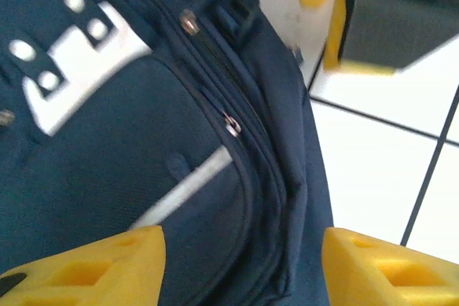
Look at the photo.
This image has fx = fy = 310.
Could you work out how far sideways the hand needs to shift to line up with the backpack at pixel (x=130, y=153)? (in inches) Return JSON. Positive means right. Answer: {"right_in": -3.0}
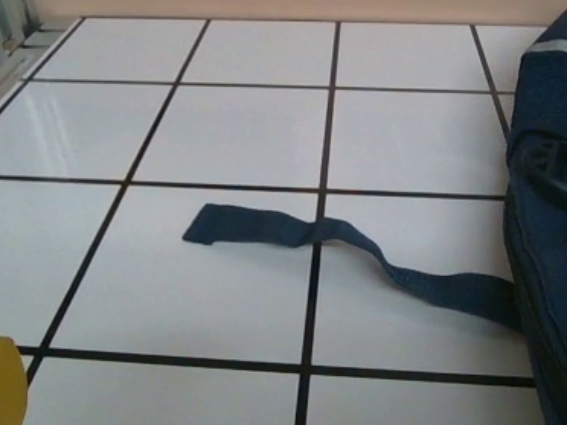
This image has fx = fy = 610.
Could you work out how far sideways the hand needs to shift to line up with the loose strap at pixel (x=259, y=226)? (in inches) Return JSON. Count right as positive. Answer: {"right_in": -1.0}
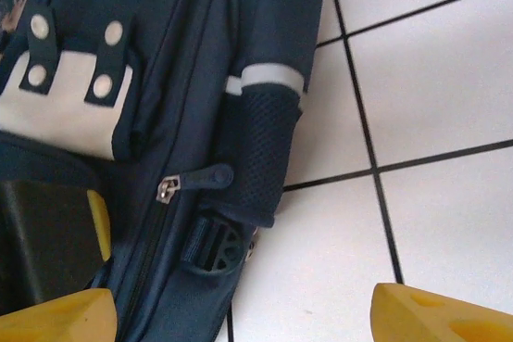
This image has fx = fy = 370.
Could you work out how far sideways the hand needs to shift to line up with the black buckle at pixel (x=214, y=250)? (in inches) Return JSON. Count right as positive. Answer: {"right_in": -0.5}
